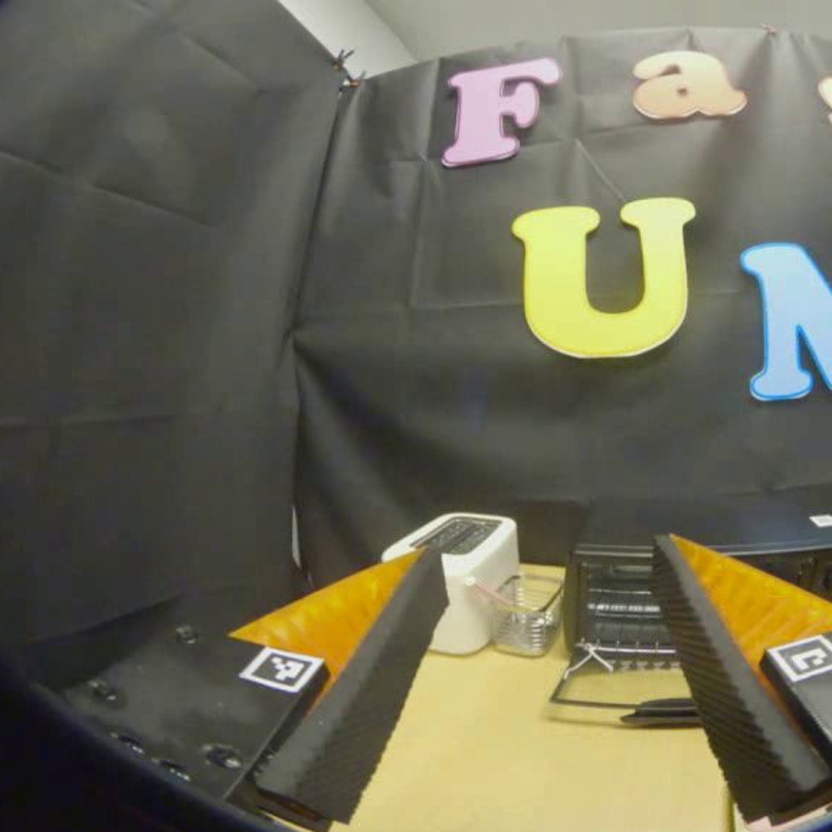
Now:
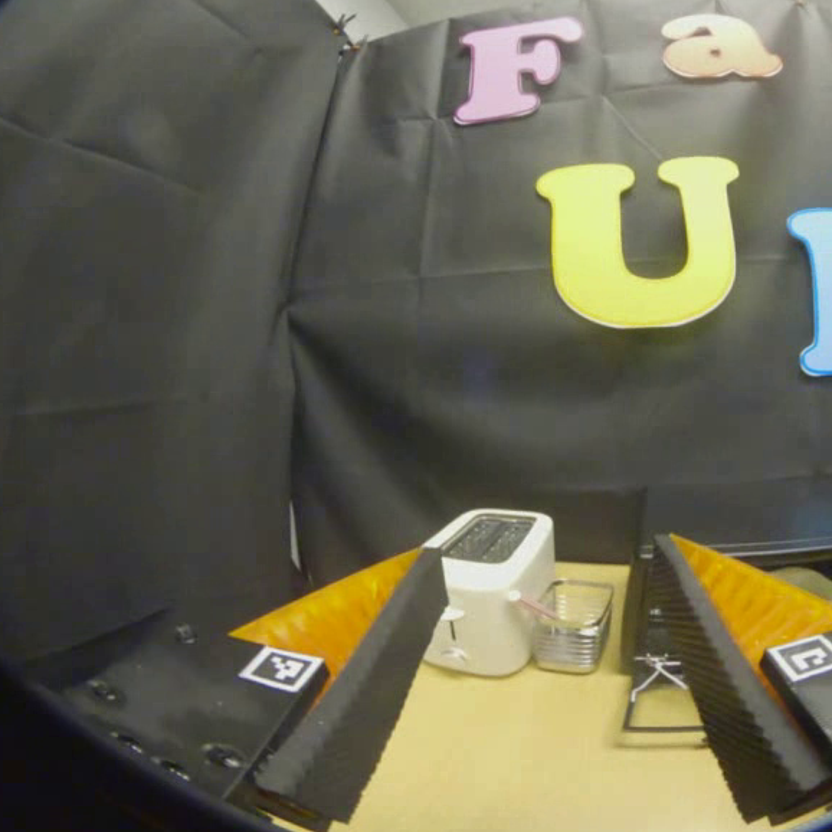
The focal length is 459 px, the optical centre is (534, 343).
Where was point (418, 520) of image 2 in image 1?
[404, 523]
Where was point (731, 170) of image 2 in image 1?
[689, 211]
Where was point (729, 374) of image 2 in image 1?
[681, 398]
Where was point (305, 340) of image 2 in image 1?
[308, 362]
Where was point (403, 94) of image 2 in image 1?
[397, 135]
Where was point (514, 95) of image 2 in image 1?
[496, 138]
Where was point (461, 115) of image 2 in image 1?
[448, 158]
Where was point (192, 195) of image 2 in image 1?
[206, 233]
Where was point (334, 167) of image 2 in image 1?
[334, 205]
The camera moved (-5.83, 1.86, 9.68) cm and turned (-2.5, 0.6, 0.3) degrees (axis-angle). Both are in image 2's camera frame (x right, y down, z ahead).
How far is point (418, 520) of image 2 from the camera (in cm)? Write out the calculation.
Match in image 1: (404, 523)
Lens distortion: too large to triangulate
Depth ~ 79.1 cm
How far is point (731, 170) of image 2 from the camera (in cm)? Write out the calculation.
Match in image 1: (689, 211)
Lens distortion: too large to triangulate
Depth ~ 70.5 cm
